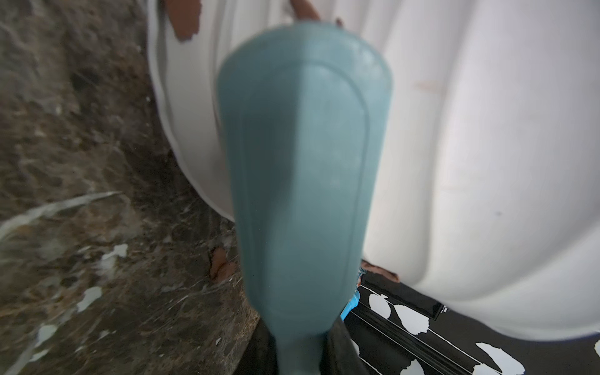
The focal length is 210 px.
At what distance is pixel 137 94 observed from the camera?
102mm

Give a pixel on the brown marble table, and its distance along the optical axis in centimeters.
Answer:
(81, 162), 9.4 centimeters

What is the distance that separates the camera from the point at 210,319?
0.643ft

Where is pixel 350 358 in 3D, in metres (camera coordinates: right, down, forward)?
(0.015, 0.044, 0.059)

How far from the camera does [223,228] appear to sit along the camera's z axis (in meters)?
0.175

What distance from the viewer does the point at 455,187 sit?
0.050 m

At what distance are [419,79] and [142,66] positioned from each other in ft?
0.393

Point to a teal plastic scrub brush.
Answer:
[301,156]

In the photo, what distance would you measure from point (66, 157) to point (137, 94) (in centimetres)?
3.9

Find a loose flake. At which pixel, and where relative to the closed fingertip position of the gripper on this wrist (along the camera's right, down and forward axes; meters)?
[221, 264], offset (-0.067, 0.008, 0.088)

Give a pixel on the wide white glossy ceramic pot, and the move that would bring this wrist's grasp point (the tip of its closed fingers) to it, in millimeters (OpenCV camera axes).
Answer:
(487, 129), offset (39, -63, -51)

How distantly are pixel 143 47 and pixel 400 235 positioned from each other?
13.4cm

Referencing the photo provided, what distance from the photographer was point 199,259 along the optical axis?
0.164 m

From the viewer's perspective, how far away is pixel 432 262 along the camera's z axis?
0.067 meters

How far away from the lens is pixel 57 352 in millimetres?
108

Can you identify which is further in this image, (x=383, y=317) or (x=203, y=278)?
(x=383, y=317)

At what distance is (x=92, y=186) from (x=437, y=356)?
0.849 m

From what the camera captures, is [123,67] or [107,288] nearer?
[123,67]

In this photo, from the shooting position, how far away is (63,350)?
0.110m

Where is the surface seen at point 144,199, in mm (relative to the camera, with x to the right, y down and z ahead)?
(-87, 4, 120)

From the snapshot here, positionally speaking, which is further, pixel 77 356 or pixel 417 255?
pixel 77 356
